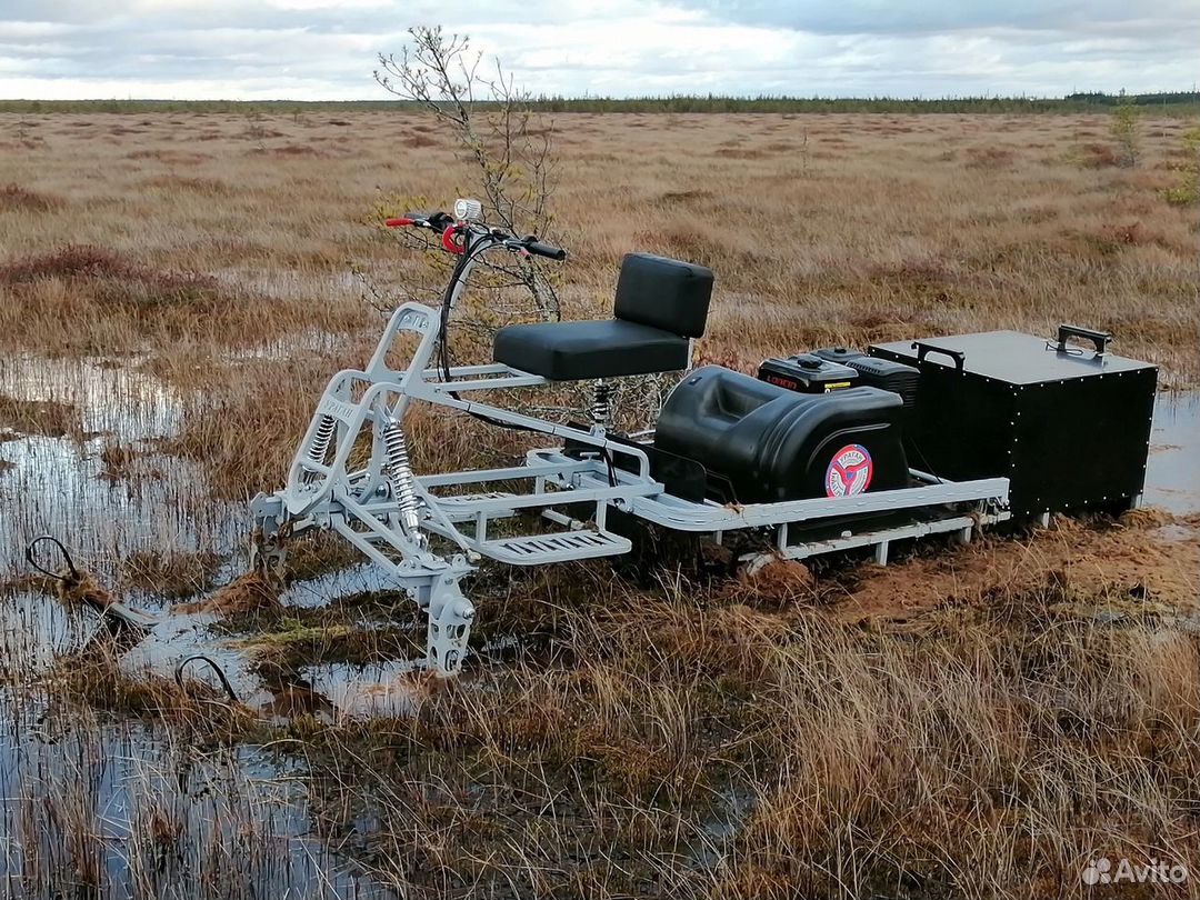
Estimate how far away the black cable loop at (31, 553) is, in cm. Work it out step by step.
Edge pixels: (33, 538), (77, 584)
Actual span ≈ 24.7 cm
Span in the image = √((77 − 33)² + (584 − 538)²) = 64 px
Focal length ≈ 1350 px
Distance from the camera = focal length × actual span / span in the image = 1350 × 24.7 / 64 = 521.0 cm
